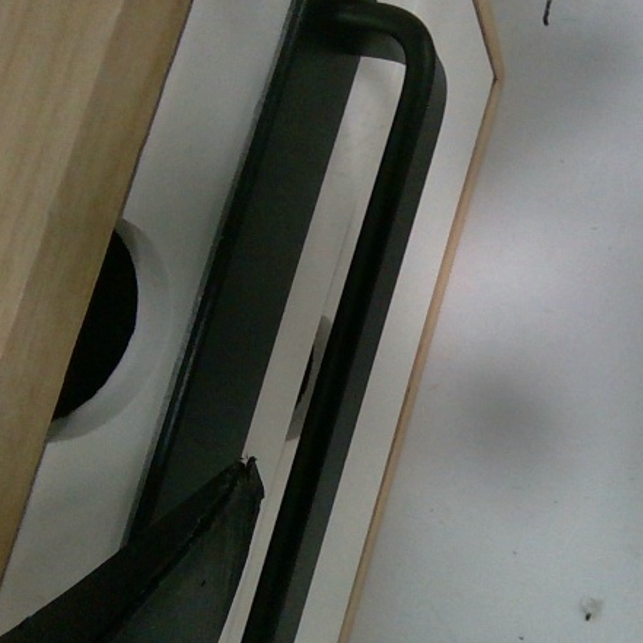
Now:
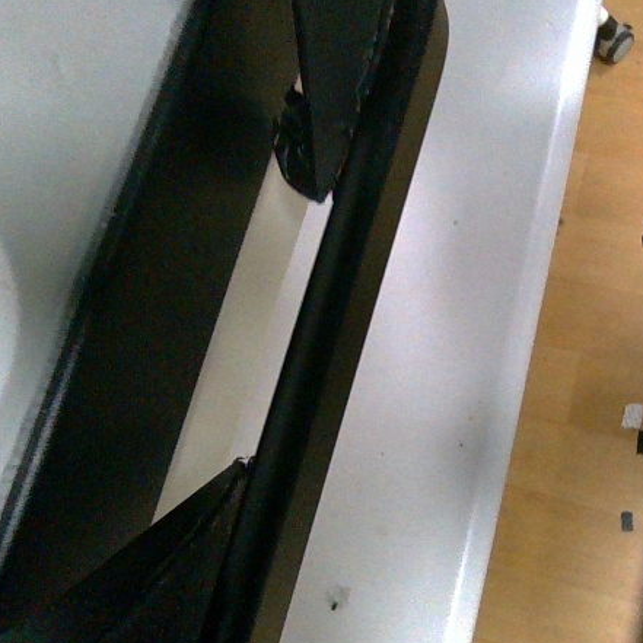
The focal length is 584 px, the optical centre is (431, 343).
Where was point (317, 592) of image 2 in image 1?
[569, 605]
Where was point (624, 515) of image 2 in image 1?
out of view
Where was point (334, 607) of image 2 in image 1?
[588, 617]
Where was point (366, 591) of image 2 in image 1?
[620, 603]
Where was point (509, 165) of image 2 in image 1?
out of view
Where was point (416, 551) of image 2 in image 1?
out of view
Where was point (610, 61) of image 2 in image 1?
out of view
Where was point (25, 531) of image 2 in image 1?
moved
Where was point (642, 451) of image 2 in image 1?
out of view
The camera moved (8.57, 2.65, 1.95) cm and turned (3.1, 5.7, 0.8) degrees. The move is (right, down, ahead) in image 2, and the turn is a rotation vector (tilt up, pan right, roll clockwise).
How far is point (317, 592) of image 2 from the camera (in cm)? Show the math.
Same point in image 1: (569, 605)
Lens distortion: small
Without the rotation = (569, 605) rotated by (-3.1, -5.7, -0.8) degrees = (515, 637)
Parallax in x = 515 - 317 = 198 px
Pixels from centre = 515 - 431 = 84 px
Depth = (focal length * move right - pixels from centre * move ahead) / parallax = (584 * 8.57 - 84 * 1.95) / 198 = (5004.88 - 163.8) / 198 = 4841.08 / 198 = 24.4 cm
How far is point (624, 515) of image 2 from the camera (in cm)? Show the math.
Same point in image 1: out of view, so can't triangulate
Depth ~ 89.4 cm
